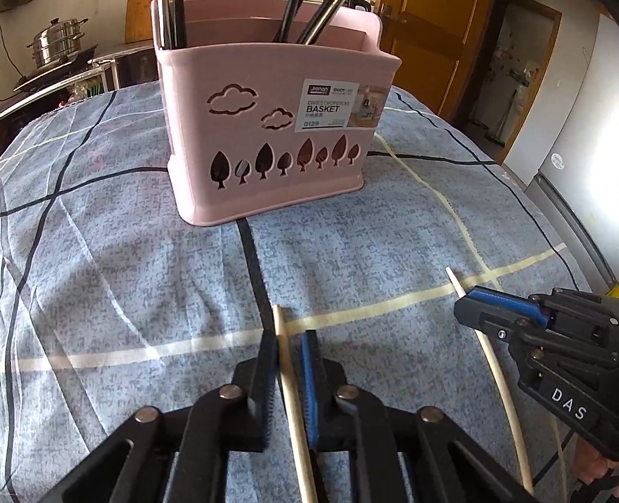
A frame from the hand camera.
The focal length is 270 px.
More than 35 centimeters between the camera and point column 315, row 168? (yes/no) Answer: No.
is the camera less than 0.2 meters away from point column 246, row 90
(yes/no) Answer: Yes.
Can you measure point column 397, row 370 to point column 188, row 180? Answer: About 15.3 centimeters.
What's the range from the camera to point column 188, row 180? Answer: About 14.3 centimeters.
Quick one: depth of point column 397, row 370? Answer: About 12.3 centimeters.
